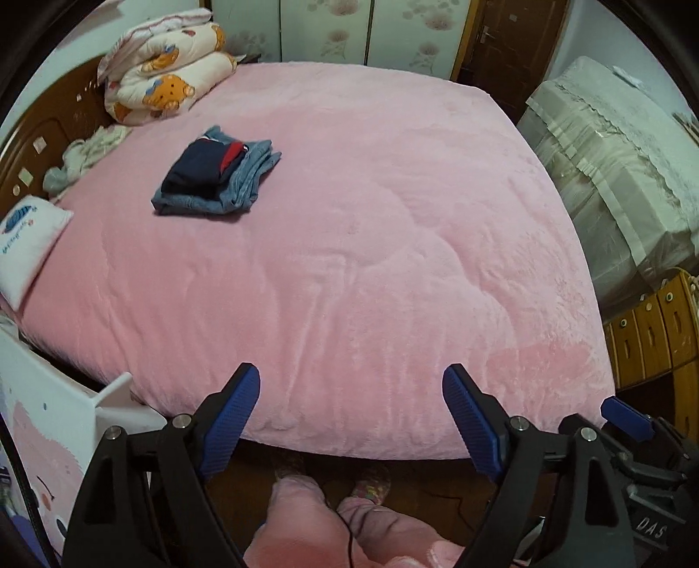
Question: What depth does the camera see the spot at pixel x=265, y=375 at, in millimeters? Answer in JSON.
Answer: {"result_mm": 405}

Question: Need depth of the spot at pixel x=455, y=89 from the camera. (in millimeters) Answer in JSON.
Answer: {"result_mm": 1044}

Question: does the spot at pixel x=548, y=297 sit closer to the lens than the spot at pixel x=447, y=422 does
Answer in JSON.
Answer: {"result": false}

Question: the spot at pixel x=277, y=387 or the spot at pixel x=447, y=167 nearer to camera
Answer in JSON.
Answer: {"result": "spot at pixel x=277, y=387"}

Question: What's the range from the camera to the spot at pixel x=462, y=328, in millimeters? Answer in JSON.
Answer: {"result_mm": 452}

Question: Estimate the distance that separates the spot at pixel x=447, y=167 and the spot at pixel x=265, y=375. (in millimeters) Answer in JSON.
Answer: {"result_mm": 697}

